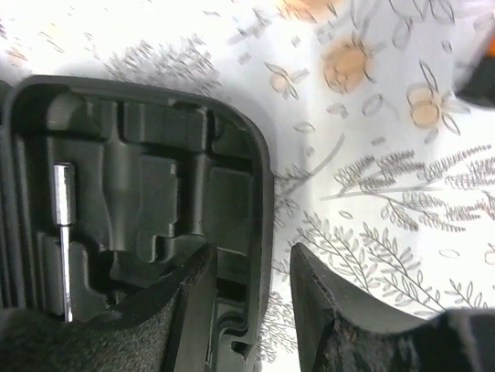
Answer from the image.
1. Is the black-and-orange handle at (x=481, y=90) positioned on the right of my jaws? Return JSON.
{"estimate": true}
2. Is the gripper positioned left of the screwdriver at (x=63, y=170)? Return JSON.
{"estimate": false}
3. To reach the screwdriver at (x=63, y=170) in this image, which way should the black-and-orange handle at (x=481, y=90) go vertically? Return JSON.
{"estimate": "down"}
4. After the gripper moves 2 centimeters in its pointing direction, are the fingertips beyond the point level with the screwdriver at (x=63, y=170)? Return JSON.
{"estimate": false}
